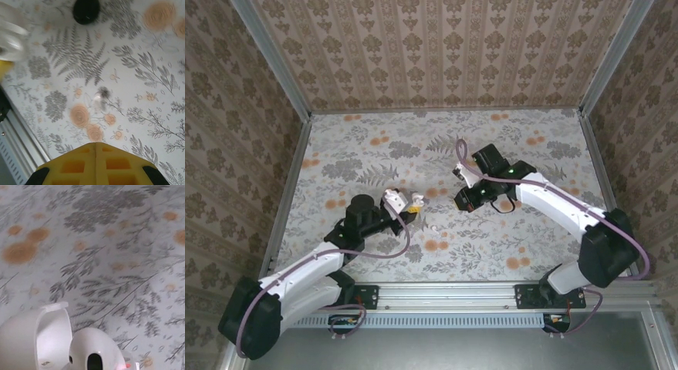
How far into the scene is the point at (x=74, y=229), counting from the camera?
=> 41.9 cm.
From the camera, how far is the point at (x=35, y=358)?
=> 6.4 cm.
how far between the point at (x=74, y=229) and the point at (x=88, y=358)
=> 36.3 cm.
how far away is the point at (x=88, y=358) from the camera in this shot
=> 6.6 cm.
What's the camera's distance to the point at (x=71, y=200)?
=> 48.0 cm.
